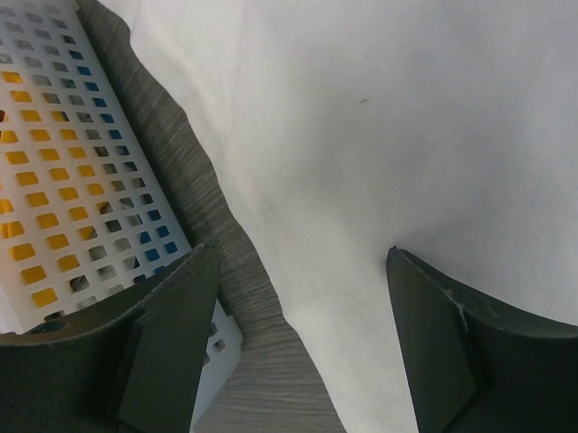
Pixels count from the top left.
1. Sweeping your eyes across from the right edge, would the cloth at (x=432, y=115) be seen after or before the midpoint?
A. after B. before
B. before
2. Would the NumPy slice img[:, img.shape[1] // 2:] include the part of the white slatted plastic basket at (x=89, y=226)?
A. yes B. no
B. no
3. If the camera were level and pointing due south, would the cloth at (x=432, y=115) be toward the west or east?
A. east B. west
B. west
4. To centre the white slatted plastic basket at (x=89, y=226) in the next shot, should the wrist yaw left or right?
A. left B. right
A. left
